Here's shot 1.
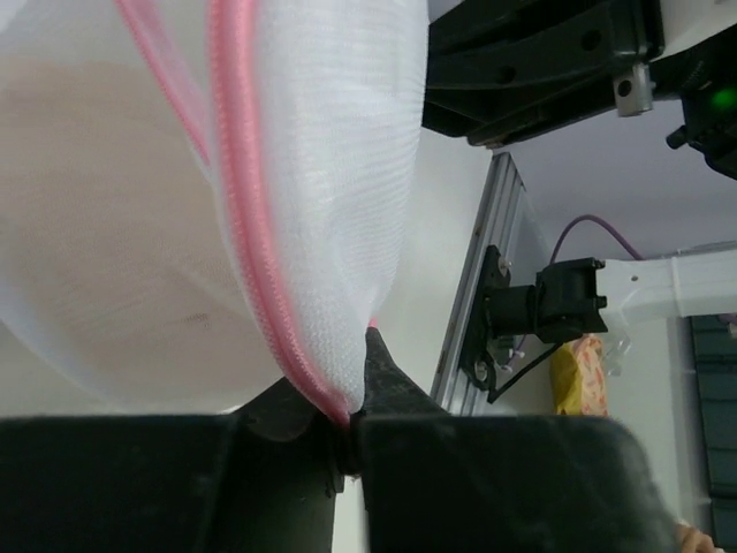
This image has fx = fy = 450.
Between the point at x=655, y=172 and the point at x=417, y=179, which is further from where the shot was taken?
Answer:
point at x=655, y=172
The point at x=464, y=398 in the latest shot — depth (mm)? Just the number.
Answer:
515
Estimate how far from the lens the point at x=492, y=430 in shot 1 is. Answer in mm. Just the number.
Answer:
33
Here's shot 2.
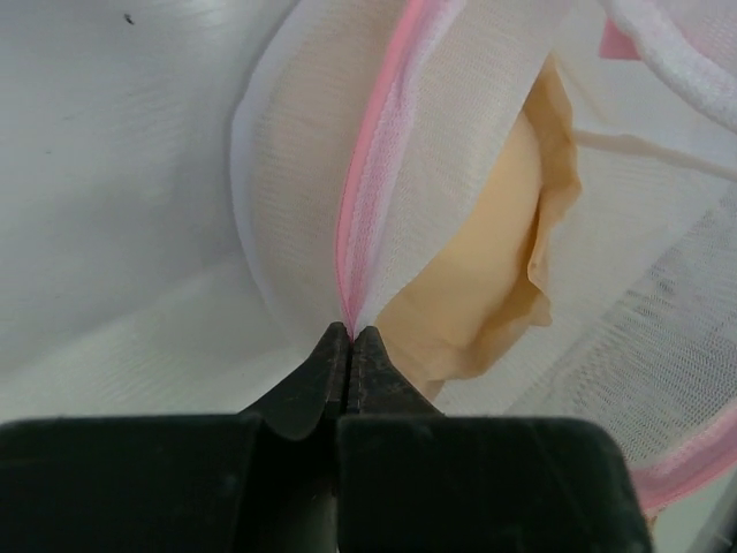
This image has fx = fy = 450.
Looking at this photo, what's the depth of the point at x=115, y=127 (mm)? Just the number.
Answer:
138
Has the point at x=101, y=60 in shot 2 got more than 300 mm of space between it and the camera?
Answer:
no
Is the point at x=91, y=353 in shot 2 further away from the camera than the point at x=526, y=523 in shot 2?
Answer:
yes
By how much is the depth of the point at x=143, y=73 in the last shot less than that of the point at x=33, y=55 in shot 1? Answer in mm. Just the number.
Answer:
66
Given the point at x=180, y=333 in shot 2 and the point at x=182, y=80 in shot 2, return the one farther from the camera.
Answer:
point at x=180, y=333 in shot 2
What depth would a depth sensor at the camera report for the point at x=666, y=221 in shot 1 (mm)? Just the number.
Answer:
740
